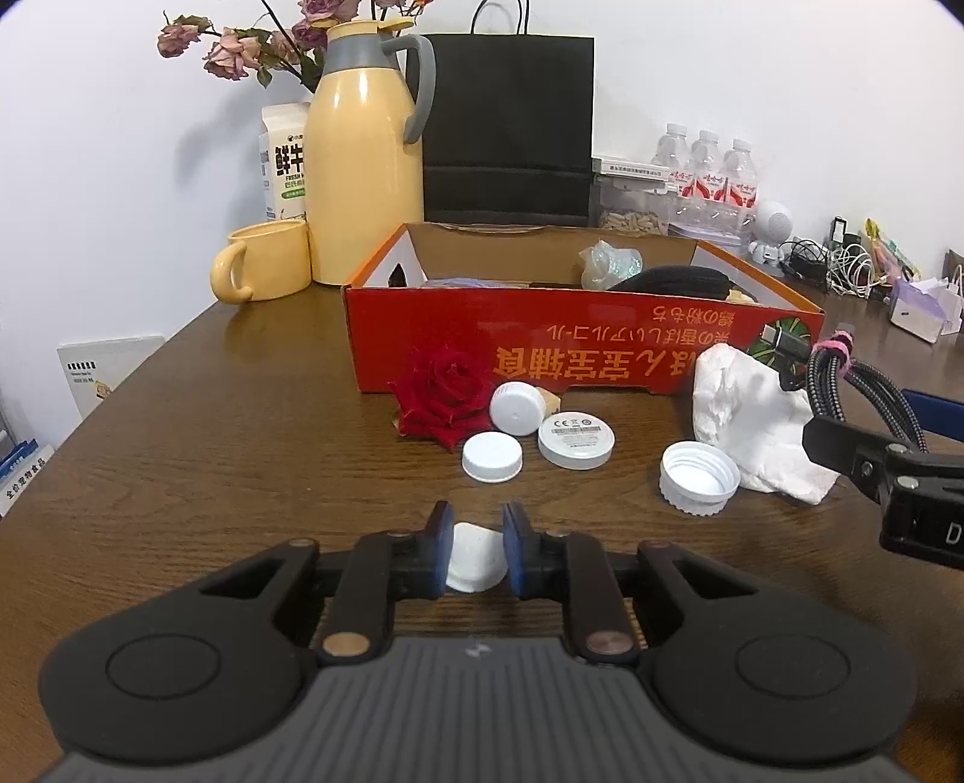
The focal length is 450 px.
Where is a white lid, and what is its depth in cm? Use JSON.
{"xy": [490, 455], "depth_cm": 21.9}
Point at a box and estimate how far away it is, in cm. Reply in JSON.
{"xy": [553, 338], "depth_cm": 26.1}
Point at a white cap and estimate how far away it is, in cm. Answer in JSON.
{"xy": [697, 477], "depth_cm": 19.9}
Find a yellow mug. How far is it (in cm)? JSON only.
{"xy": [269, 262], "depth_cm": 43.8}
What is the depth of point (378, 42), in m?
0.364
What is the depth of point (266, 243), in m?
0.427
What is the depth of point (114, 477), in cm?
20.5
